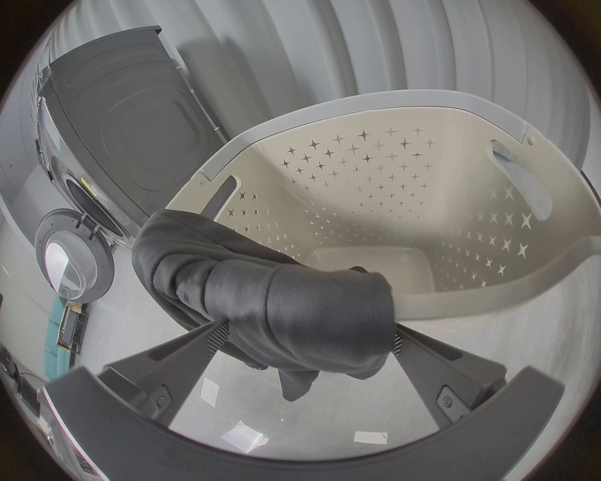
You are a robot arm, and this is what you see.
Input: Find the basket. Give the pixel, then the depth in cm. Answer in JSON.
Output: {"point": [375, 107], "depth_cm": 17.6}
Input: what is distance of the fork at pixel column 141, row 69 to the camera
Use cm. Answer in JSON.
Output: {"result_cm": null}
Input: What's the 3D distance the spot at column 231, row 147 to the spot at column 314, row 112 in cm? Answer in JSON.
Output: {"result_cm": 14.2}
